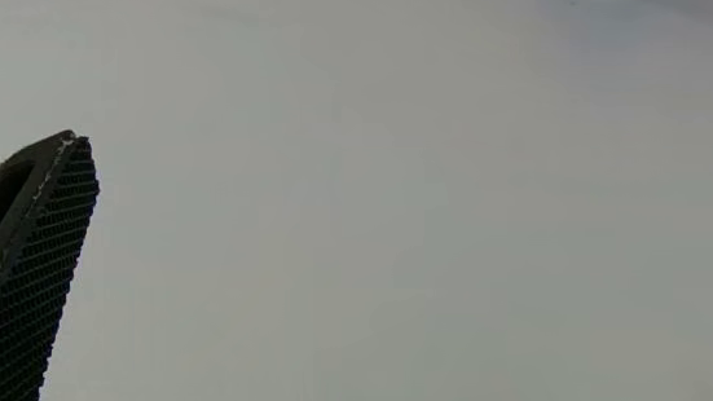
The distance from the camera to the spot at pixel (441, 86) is 0.401m.
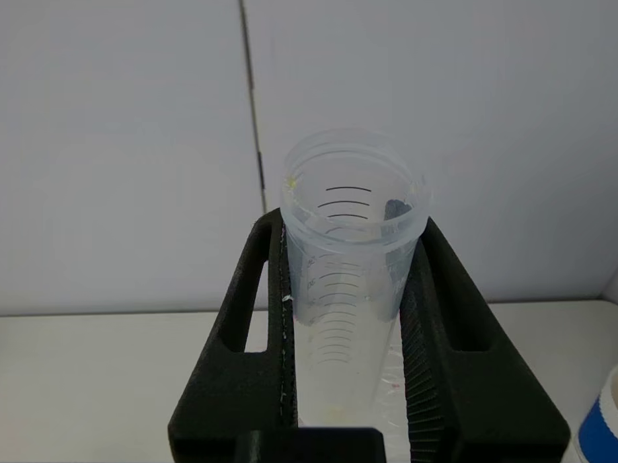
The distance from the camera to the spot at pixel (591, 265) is 0.485m.
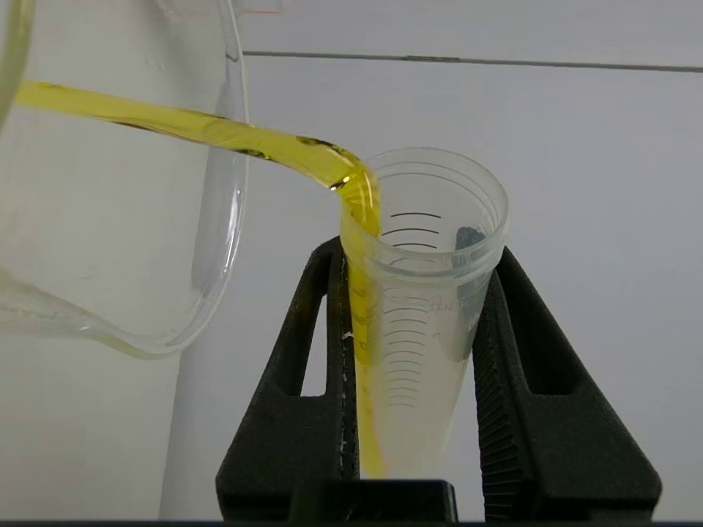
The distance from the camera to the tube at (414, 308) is 0.134m.
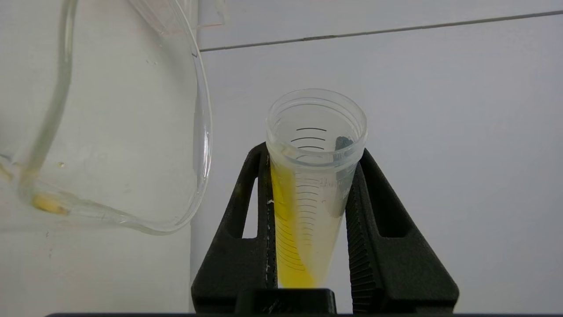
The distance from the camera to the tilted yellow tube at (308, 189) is 0.103m.
